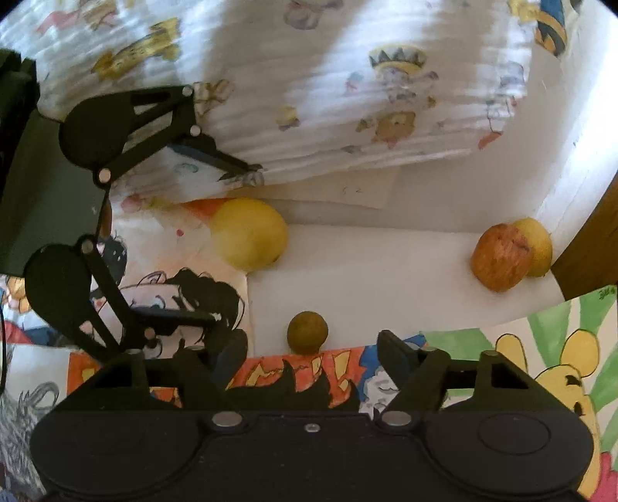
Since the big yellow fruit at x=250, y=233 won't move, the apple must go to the left in the image to meet it.
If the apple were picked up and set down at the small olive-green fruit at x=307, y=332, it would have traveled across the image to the left.
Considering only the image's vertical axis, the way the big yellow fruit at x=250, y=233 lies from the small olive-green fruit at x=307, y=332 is up.
